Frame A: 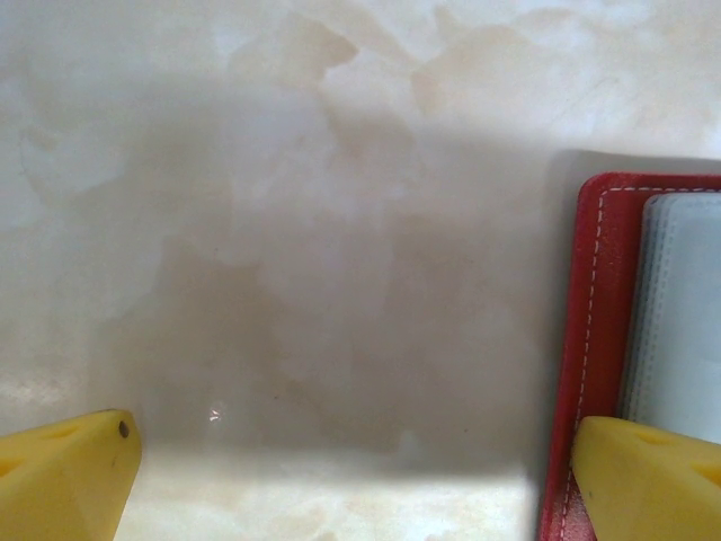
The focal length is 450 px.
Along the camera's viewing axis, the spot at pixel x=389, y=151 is 0.088 m out.
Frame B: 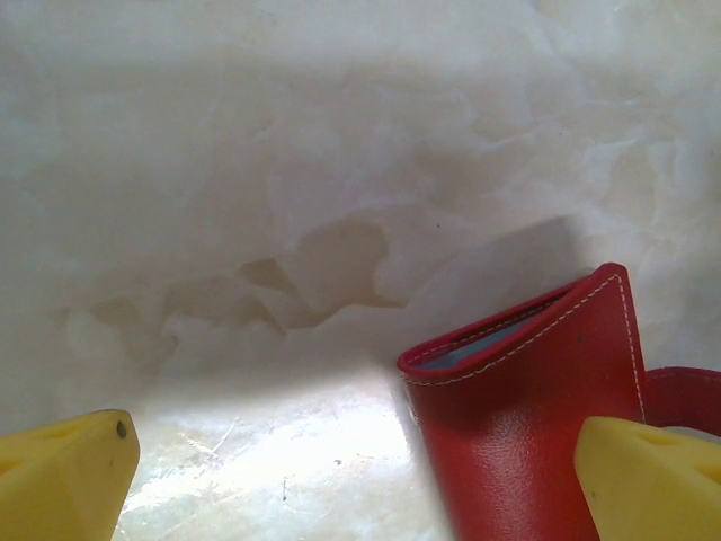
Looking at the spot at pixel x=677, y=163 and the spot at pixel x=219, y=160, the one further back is the spot at pixel x=677, y=163.
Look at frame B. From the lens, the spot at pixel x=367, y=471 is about 0.130 m away.
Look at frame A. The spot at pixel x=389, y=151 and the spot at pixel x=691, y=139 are 0.062 m apart.
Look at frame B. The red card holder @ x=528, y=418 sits 0.114 m from the camera.
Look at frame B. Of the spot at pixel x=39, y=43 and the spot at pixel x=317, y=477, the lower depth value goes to the spot at pixel x=39, y=43.
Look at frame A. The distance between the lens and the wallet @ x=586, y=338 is 0.092 m.
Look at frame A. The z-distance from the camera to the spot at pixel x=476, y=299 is 0.094 m.
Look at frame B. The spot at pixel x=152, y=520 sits 0.114 m from the camera.
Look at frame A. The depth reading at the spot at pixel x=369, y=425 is 0.099 m.
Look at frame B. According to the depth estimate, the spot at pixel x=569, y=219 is 0.139 m from the camera.
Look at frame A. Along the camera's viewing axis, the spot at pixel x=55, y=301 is 0.091 m out.
